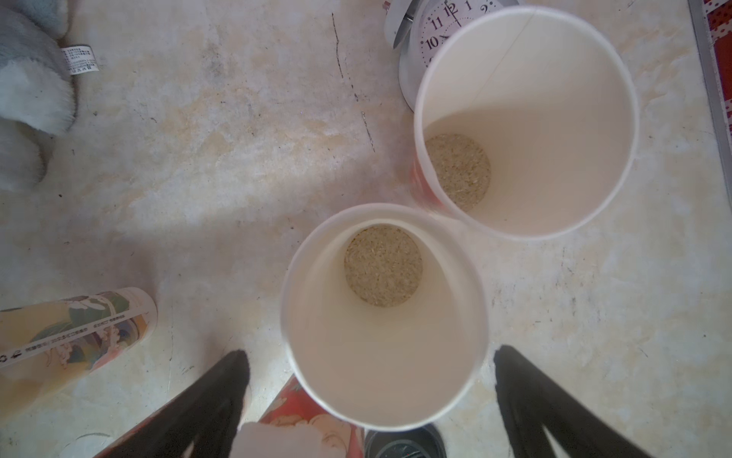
Measure how far the small alarm clock at (x=412, y=35) and the spot at pixel (x=65, y=173) are from each other. No need to be exact. Answer in a sentence.
Answer:
It comes to 0.40 m.
How far apart are the spot at pixel (x=112, y=219) and the spot at pixel (x=219, y=401) in real space, point to point? No need to be exact. Tell me briefly.
Answer:
Close to 0.32 m.
Is the small alarm clock at (x=412, y=35) nearer the camera than the spot at pixel (x=112, y=409), or is it the reverse? Answer in a sentence.
Answer:
The small alarm clock at (x=412, y=35) is the nearer one.
Quick check: how far is the spot at pixel (x=112, y=409) from the spot at pixel (x=150, y=333)? No need to be exact. Tell me briefly.
Answer:
Approximately 0.10 m.
Please determine whether the spot at pixel (x=241, y=395) is closer to the camera than the spot at pixel (x=150, y=333). Yes or no?
Answer:
yes
Taking the spot at pixel (x=219, y=401) as the closer one, how much farther is the spot at pixel (x=660, y=56)? No need to be exact. Tell me briefly.
Answer:
by 0.18 m
